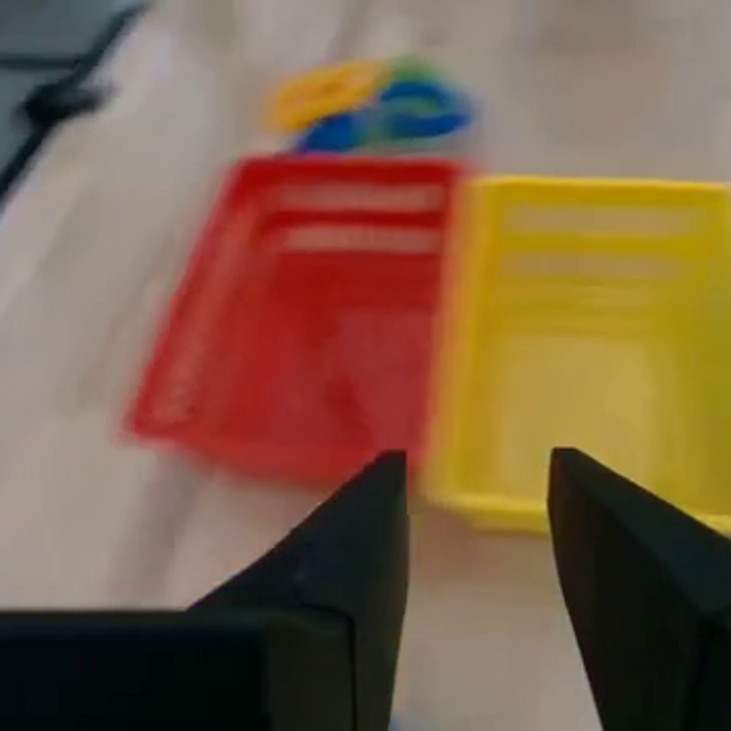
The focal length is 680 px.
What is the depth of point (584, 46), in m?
0.428
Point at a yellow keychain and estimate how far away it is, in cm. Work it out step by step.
Position in the image: (331, 90)
Edge pixels: (267, 115), (385, 70)
Size in the image = sqrt((385 - 267)^2 + (115 - 70)^2) = 126 px
True size: about 7.6 cm
Distance from the camera = focal length * true size / size in the image = 680 * 7.6 / 126 = 41.0 cm
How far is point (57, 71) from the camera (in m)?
0.465
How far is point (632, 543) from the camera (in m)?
0.072
